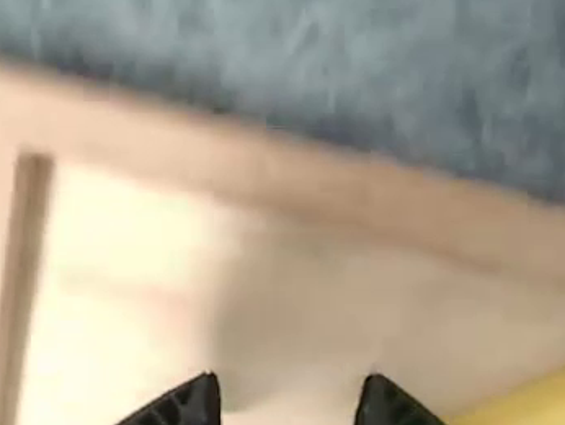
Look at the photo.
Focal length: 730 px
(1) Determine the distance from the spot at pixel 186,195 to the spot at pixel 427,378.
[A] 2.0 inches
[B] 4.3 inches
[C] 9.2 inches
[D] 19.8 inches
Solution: A
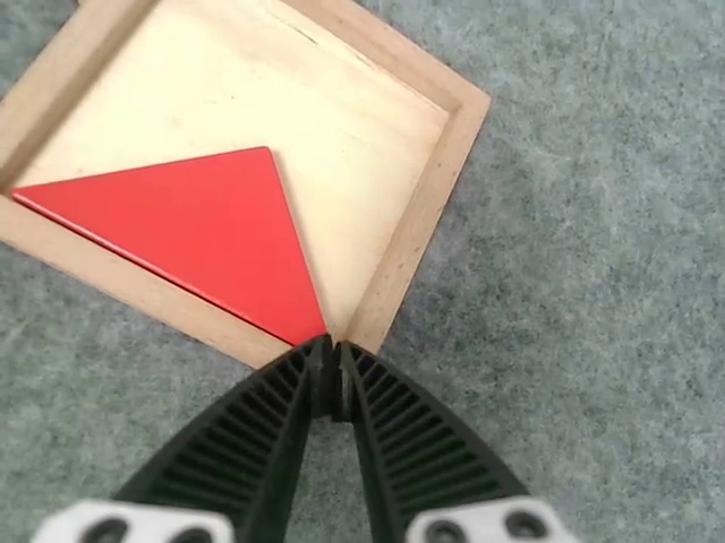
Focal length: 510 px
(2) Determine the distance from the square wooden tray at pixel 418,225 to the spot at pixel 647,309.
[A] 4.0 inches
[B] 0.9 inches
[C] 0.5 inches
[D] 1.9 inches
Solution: A
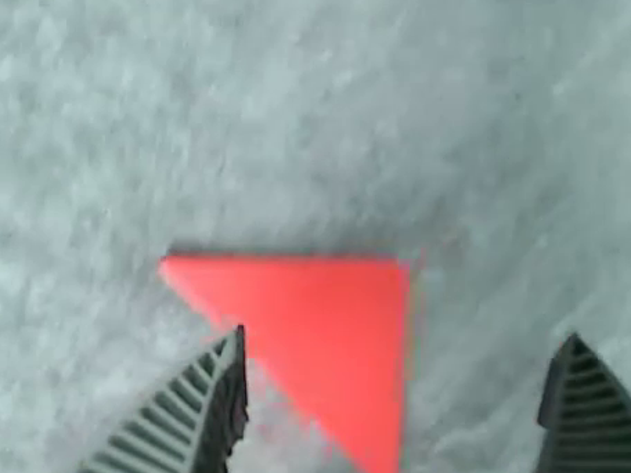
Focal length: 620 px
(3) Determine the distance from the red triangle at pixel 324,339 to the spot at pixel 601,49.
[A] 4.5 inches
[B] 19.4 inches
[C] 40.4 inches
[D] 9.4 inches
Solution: A
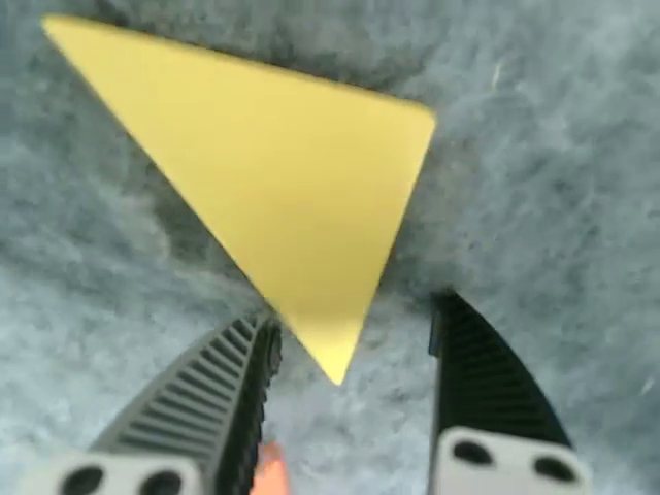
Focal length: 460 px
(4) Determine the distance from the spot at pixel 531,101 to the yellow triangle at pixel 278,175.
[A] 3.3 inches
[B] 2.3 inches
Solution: B
